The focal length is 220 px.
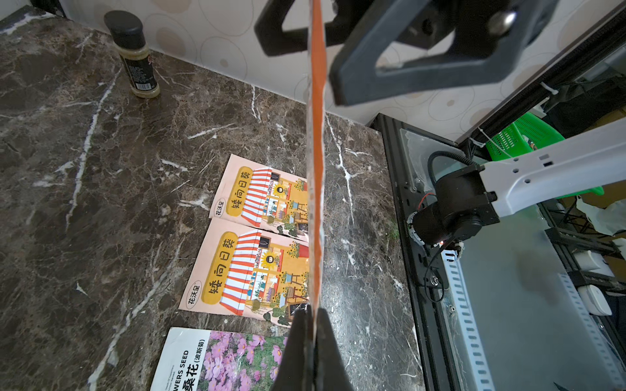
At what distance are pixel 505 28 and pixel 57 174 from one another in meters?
0.44

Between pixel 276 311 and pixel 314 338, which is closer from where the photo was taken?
pixel 314 338

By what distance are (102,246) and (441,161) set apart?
2.286 feet

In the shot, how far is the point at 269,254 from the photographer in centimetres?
31.6

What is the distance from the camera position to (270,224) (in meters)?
0.34

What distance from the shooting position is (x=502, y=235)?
52.5 centimetres

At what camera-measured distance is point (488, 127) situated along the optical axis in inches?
23.19

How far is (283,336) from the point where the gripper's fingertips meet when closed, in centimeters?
22.0

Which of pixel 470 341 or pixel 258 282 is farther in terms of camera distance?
pixel 470 341

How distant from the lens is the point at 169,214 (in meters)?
0.30

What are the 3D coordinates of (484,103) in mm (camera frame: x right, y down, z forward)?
(450, -221, 562)

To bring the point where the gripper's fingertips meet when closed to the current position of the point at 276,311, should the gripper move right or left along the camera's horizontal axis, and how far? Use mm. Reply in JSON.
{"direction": "left", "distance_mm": 43}

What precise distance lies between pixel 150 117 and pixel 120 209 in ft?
0.51

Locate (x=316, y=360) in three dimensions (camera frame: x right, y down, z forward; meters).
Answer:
(0.002, 0.048, 0.067)

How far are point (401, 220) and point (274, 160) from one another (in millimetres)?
273

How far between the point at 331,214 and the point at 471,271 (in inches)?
12.14

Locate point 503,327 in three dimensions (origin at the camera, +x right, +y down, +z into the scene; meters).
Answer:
(0.354, 0.226, 0.399)

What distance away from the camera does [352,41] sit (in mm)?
72

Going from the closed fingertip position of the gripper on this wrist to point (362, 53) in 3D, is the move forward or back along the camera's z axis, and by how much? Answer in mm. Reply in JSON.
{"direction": "back", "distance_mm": 24}

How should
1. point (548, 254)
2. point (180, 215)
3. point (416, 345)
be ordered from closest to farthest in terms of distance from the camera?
point (180, 215) → point (416, 345) → point (548, 254)

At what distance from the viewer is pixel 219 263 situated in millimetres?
288

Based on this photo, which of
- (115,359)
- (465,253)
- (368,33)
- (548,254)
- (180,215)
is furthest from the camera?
(548,254)

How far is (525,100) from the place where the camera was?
522 mm

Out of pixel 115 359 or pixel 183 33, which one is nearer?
pixel 115 359

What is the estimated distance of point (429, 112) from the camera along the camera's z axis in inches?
23.41

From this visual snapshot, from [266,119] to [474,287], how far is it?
508 mm

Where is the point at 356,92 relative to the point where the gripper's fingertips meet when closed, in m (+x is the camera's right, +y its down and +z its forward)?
(0.017, -0.085, -0.016)
